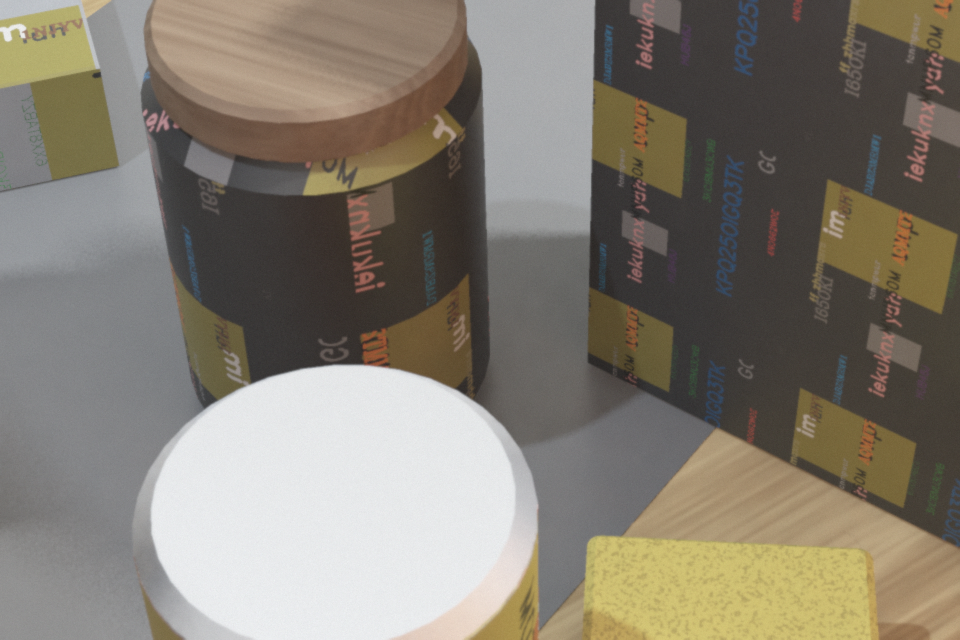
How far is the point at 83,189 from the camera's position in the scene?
594mm

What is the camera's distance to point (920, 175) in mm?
428

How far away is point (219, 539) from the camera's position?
36.2 centimetres

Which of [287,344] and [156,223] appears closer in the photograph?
[287,344]

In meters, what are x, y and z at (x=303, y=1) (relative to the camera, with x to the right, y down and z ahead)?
(-0.040, -0.072, 0.461)

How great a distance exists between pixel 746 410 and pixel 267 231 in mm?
135

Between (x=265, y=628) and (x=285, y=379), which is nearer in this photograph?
(x=265, y=628)

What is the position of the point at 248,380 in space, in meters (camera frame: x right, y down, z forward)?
(-0.056, 0.015, 0.495)

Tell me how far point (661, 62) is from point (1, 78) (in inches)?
8.29

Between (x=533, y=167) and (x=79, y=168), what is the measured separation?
133mm

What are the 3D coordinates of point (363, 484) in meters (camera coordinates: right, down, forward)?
(-0.021, 0.030, 0.370)

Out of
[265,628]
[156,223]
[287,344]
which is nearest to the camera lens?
[265,628]

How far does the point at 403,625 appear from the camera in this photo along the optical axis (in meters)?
0.348

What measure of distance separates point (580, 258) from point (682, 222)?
0.089 m

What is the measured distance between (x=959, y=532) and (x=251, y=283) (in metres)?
0.180

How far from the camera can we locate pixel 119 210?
58.8 centimetres

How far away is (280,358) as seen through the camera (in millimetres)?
484

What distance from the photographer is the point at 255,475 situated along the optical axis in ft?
1.220

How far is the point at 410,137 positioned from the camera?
451 mm

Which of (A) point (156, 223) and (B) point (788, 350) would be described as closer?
(B) point (788, 350)

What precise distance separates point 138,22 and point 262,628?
34.4 cm

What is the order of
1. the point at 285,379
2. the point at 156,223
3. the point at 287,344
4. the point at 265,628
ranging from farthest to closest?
the point at 156,223
the point at 287,344
the point at 285,379
the point at 265,628

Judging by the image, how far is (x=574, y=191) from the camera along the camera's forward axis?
1.931ft
